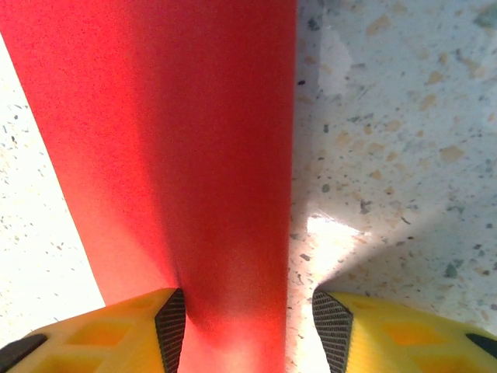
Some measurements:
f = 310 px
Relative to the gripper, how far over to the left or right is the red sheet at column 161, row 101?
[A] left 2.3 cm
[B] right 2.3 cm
A

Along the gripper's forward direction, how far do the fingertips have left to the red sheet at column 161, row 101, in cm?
0.7 cm.

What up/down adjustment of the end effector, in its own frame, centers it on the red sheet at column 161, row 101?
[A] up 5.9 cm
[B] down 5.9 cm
A

